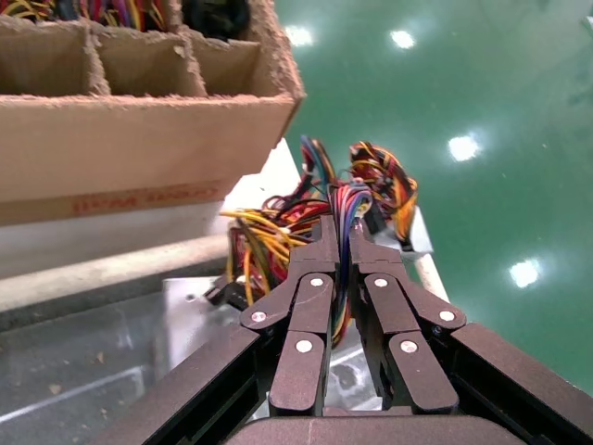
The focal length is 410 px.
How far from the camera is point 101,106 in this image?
0.344 m

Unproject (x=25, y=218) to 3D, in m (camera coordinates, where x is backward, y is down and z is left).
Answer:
(-0.515, -0.005, 0.337)

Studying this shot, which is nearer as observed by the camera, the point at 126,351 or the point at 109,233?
the point at 126,351

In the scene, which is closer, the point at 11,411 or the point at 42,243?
the point at 11,411

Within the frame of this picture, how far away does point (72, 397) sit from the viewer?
0.412 meters

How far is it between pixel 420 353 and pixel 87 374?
0.436 meters

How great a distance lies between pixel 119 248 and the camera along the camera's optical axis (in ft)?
1.855

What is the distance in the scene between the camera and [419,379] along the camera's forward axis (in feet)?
0.260

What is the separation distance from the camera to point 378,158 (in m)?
0.449

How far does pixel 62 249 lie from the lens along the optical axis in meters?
0.538

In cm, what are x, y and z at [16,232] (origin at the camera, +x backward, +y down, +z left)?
(-52.5, 1.3, 35.5)

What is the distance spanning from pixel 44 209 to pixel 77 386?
0.727ft

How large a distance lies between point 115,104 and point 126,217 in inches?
10.62

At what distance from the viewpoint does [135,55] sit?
0.430 meters

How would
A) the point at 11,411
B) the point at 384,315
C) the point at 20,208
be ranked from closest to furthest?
the point at 384,315 → the point at 11,411 → the point at 20,208

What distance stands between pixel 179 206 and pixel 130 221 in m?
0.073

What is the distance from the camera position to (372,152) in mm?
450

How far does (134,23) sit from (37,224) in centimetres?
29.5

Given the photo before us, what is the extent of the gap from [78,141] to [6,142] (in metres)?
0.052

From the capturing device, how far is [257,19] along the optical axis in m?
0.483

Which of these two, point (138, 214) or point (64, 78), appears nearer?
point (64, 78)

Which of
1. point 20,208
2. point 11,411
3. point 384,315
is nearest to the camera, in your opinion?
point 384,315

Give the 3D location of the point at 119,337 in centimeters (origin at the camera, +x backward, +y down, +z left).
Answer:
(-44.9, 12.7, 19.3)
